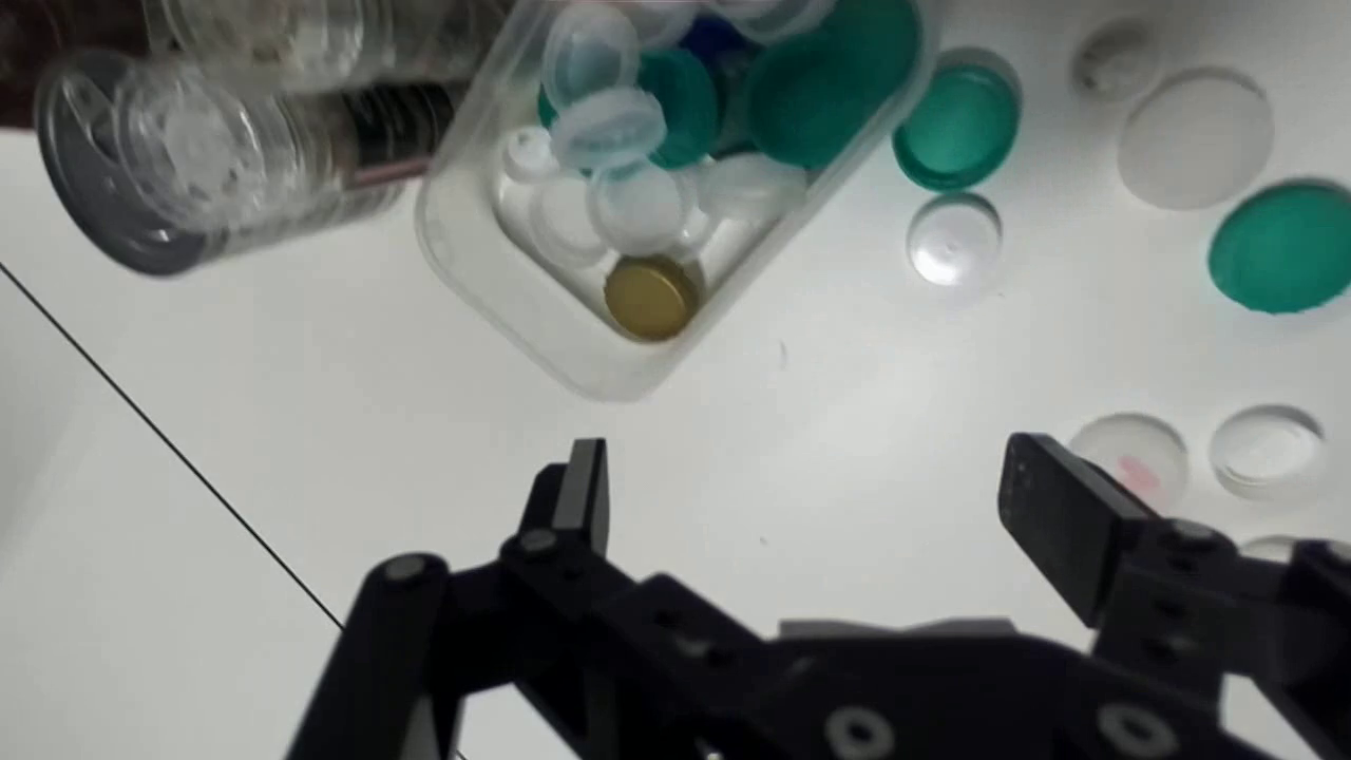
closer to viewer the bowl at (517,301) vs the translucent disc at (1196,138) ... The translucent disc
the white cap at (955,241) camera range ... 26 centimeters
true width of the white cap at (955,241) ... 3 centimeters
